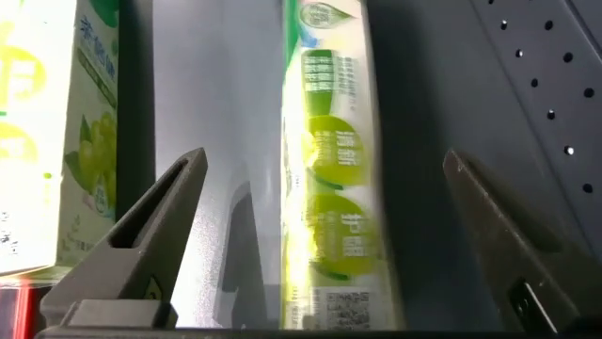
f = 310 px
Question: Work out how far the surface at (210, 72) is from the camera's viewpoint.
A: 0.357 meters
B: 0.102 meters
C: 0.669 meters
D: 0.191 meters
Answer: D

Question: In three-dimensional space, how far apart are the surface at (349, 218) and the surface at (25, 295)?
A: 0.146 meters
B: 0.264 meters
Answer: A

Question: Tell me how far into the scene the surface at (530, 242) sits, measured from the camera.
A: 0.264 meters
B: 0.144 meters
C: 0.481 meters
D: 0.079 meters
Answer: D

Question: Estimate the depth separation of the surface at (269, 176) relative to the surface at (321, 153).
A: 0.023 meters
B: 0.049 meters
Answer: B

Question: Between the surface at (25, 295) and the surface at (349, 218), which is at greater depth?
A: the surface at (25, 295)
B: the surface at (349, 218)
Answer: A

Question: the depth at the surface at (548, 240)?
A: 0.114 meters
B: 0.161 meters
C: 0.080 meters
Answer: C

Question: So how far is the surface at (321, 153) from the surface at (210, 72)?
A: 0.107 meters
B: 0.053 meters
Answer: A

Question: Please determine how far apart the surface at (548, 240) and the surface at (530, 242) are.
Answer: 0.006 meters.

